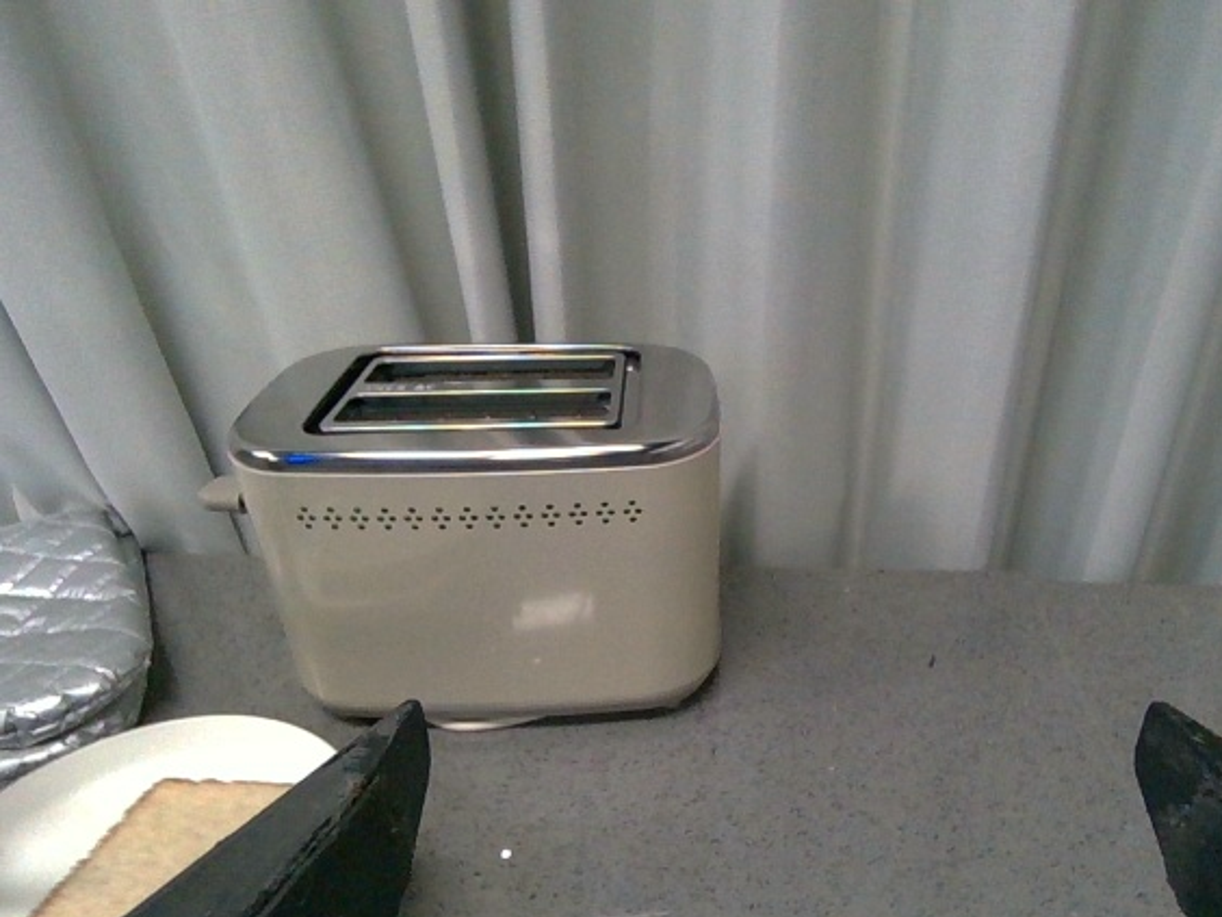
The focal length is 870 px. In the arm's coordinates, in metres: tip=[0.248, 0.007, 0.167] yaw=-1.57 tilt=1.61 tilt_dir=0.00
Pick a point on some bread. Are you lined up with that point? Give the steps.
Bread: at (141, 857)
Where the gripper would land, going straight down: below the picture
Gap right in the picture ≈ -0.226 m
Gap up in the picture ≈ 0.153 m
Picture right, in the arm's axes = (cos(yaw), sin(yaw)) = (cos(-1.57), sin(-1.57)) = (0.001, -1.000)
Picture up, in the arm's axes = (-sin(yaw), cos(yaw)) = (1.000, 0.001)
Move = gap right × picture right + gap up × picture up = -0.226 × (0.001, -1.000) + 0.153 × (1.000, 0.001) = (0.153, 0.226) m
Target = tip + move = (0.248, 0.007) + (0.153, 0.226) = (0.401, 0.233) m
Distance to move = √(0.153² + 0.226²) = 0.273 m
Lined up (within 0.02 m)? 0.273 ≥ 0.02, so no
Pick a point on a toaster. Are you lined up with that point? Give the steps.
Toaster: at (488, 545)
Where the gripper would land, going straight down: below the picture
Gap right in the picture ≈ -0.115 m
Gap up in the picture ≈ 0.296 m
Picture right, in the arm's axes = (cos(yaw), sin(yaw)) = (cos(-1.57), sin(-1.57)) = (0.001, -1.000)
Picture up, in the arm's axes = (-sin(yaw), cos(yaw)) = (1.000, 0.001)
Move = gap right × picture right + gap up × picture up = -0.115 × (0.001, -1.000) + 0.296 × (1.000, 0.001) = (0.296, 0.115) m
Target = tip + move = (0.248, 0.007) + (0.296, 0.115) = (0.544, 0.122) m
Distance to move = √(0.296² + 0.115²) = 0.318 m
Lined up (within 0.02 m)? 0.318 ≥ 0.02, so no
